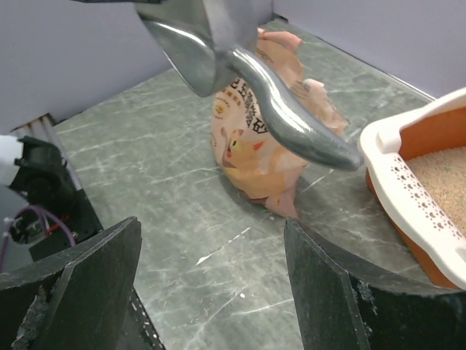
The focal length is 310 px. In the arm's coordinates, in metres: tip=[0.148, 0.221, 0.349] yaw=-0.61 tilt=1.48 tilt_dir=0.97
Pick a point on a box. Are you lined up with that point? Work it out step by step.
Box: pixel (415, 183)
Going straight down, the gripper lands at: (249, 337)
Error right in the picture ≈ 0.245 m
Error up in the picture ≈ 0.178 m
Picture right, in the arm's axes = (cos(yaw), sin(yaw)) = (cos(-0.61), sin(-0.61)) = (0.820, -0.573)
Picture up, in the arm's axes = (-sin(yaw), cos(yaw)) = (0.573, 0.820)
Move = error right × picture right + error up × picture up = 0.245 × (0.820, -0.573) + 0.178 × (0.573, 0.820) = (0.303, 0.006) m
Target = tip + move = (0.148, 0.221) + (0.303, 0.006) = (0.451, 0.227) m
Distance to move = √(0.303² + 0.006²) = 0.303 m
Lined up (within 0.02 m)? 0.303 ≥ 0.02, so no
